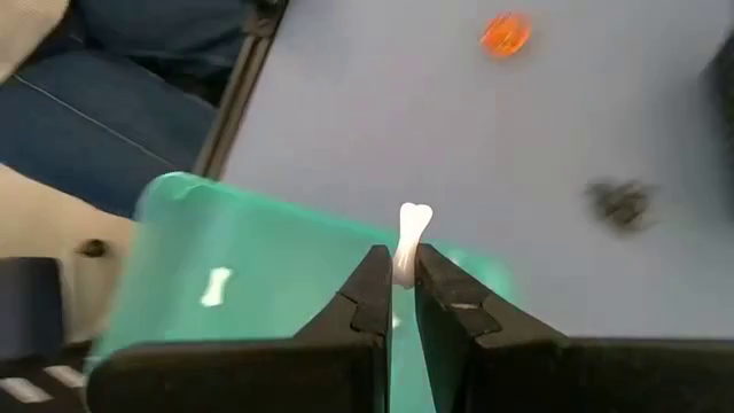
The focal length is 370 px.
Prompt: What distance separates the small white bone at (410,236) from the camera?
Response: Its depth is about 10.9 centimetres.

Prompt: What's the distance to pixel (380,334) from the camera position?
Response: Pixel (380,334) sits about 6.1 centimetres away.

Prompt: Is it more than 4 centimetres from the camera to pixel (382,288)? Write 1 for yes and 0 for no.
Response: 1

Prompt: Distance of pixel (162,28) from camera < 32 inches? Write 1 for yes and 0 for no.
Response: 1

